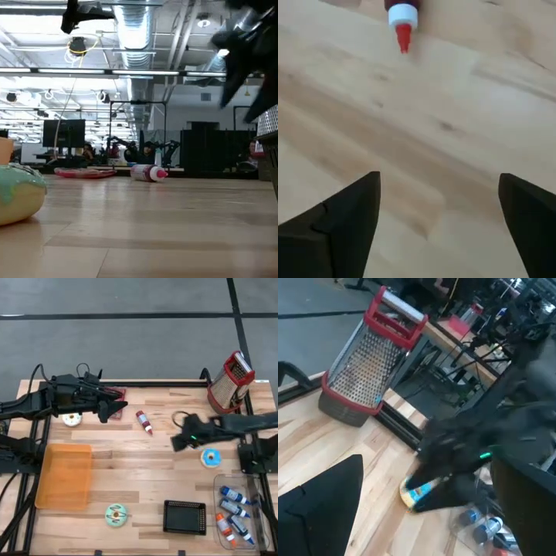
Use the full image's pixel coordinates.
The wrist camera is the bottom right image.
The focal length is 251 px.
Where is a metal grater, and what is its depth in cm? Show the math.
Location: (364, 366)
Edge pixels: (335, 418), (408, 304)
Apparent size = √((408 - 335)² + (418 - 304)²) = 135 px
Real size ≈ 30.6 cm
Depth = focal length · real size / apparent size = 251 · 30.6 / 135 = 56.9 cm
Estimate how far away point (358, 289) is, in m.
4.597
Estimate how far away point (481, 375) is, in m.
1.804
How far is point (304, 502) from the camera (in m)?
0.064
